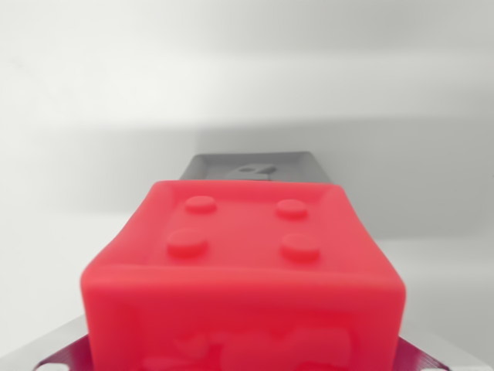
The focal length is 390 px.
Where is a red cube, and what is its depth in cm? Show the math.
Location: (227, 274)
Edges: (82, 275), (397, 275)
Size in pixels = 397 - 82 = 315 px
Physical size ≈ 5.5 cm
Depth = focal length · physical size / size in pixels = 390 · 5.5 / 315 = 6.8 cm
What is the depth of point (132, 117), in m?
0.176
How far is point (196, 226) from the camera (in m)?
0.085
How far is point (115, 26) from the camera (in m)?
0.165
